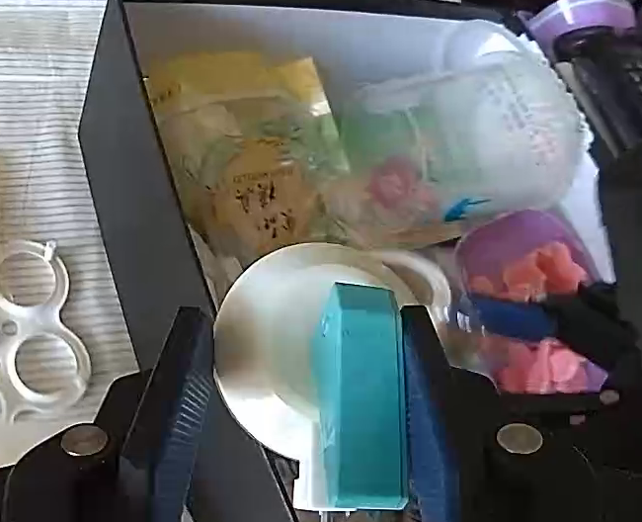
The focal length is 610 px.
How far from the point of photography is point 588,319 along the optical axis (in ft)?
0.771

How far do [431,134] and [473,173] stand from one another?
3.9 cm

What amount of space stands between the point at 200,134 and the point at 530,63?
21.4cm

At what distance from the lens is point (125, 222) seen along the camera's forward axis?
0.262 m

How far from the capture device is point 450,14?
14.36 inches

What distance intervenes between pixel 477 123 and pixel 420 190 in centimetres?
6.0

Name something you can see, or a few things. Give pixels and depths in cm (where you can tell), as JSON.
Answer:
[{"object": "clear plastic container", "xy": [481, 125]}, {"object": "black box", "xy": [144, 241], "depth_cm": 23.9}, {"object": "suction hook", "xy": [353, 400], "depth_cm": 10.4}]

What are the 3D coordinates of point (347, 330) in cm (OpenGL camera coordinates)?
(0.5, -1.3, -11.1)

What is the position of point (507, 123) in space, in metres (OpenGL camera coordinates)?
(0.113, 0.081, -0.350)

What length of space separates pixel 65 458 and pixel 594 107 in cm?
41.9

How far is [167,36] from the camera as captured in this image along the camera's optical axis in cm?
28.0

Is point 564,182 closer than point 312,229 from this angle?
No

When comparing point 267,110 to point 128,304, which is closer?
point 128,304

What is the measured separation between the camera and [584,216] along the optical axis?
1.235 feet

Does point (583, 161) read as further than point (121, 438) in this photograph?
Yes

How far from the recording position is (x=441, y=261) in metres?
0.327

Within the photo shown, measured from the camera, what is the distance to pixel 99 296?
0.971 feet

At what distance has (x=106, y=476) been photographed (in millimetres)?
77
